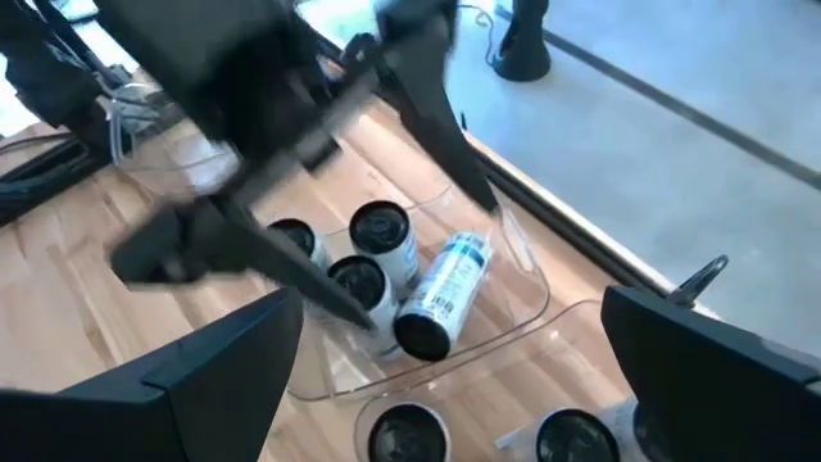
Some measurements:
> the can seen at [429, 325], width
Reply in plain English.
Looks like 53 millimetres.
